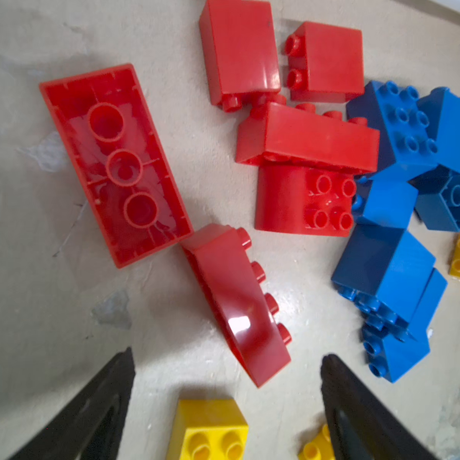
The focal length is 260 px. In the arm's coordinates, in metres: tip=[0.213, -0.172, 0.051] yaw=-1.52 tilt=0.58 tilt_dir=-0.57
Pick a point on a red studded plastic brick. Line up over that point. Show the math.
Red studded plastic brick: at (96, 104)
Going straight down, the gripper lands at: (198, 329)
Error right in the picture ≈ -0.043 m
Error up in the picture ≈ 0.090 m
Picture right, in the arm's axes = (cos(yaw), sin(yaw)) = (cos(-1.52), sin(-1.52)) = (0.051, -0.999)
Picture up, in the arm's axes = (-sin(yaw), cos(yaw)) = (0.999, 0.051)
Move = error right · picture right + error up · picture up = -0.043 · (0.051, -0.999) + 0.090 · (0.999, 0.051) = (0.088, 0.048) m
New position = tip + move = (0.213, -0.172) + (0.088, 0.048) = (0.301, -0.124) m
Length of the move = √(0.088² + 0.048²) = 0.100 m
Lined up to begin with (within 0.02 m)? 0.100 ≥ 0.02, so no
